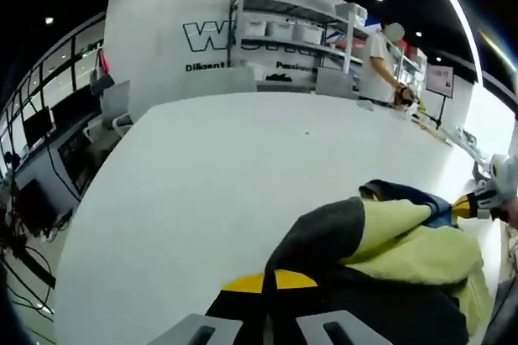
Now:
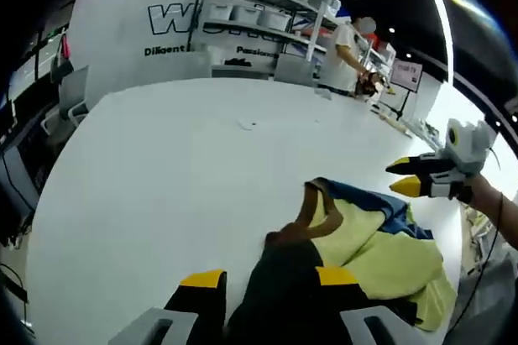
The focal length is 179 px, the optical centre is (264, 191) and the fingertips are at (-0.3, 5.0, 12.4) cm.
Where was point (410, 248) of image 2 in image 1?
[454, 238]
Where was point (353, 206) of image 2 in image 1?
[402, 200]
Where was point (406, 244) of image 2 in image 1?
[450, 235]
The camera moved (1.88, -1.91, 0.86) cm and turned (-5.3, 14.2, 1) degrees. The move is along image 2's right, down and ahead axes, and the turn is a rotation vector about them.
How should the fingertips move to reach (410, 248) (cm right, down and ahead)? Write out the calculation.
In image 1: (454, 238)
Lens distortion: too large to triangulate
Depth by eye ≈ 13.8 cm
Right of the camera ≈ 15.8 cm
Down from the camera ≈ 6.1 cm
Offset = (right, down, depth) − fingertips = (15.8, 6.1, 13.8) − (-0.3, 5.0, 12.4) = (16.1, 1.1, 1.4) cm
Is that point where the fingertips would close? no
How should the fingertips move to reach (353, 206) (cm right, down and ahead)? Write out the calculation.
In image 1: (402, 200)
Lens distortion: too large to triangulate
Depth by eye ≈ 23.7 cm
Right of the camera ≈ 12.9 cm
Down from the camera ≈ 2.1 cm
Offset = (right, down, depth) − fingertips = (12.9, 2.1, 23.7) − (-0.3, 5.0, 12.4) = (13.2, -2.9, 11.3) cm
Is that point where the fingertips would close? no
